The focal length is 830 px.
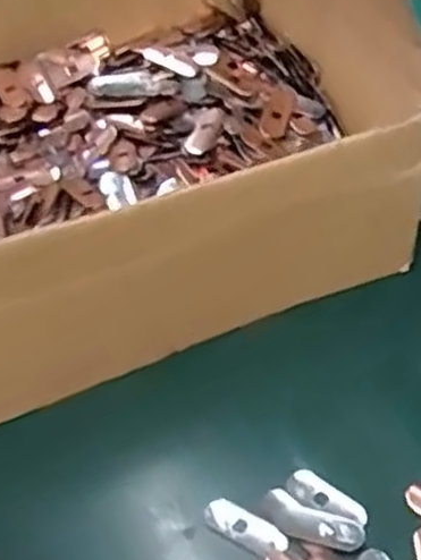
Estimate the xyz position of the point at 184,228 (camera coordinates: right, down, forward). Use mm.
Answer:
(-14, -30, 476)

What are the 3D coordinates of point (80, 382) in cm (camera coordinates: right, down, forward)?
(-8.0, 6.3, 52.5)

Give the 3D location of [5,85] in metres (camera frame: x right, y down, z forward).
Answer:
(-0.158, -0.151, 0.654)

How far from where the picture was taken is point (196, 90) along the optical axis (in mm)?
629

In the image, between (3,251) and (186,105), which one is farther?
(186,105)

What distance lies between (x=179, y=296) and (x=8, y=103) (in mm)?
236

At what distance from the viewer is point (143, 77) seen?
2.112 feet

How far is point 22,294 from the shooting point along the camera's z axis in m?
0.463

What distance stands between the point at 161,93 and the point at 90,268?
213 millimetres

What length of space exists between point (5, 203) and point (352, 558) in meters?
0.335

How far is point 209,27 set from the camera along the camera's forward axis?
67.4 cm

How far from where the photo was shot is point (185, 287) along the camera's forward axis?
50.6cm

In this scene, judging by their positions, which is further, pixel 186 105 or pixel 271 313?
pixel 186 105

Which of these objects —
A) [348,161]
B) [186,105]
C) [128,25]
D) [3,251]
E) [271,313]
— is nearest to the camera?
[3,251]

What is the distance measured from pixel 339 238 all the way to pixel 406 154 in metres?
0.069

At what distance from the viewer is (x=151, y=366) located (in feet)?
1.791

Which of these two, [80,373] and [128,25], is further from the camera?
[128,25]

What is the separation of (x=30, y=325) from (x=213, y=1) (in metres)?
0.353

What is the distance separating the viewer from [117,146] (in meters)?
0.609

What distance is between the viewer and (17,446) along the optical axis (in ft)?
1.730

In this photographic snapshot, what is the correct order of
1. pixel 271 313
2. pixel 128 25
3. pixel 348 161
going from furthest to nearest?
pixel 128 25 → pixel 271 313 → pixel 348 161

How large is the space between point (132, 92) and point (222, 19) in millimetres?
113

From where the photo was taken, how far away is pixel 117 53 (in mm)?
668
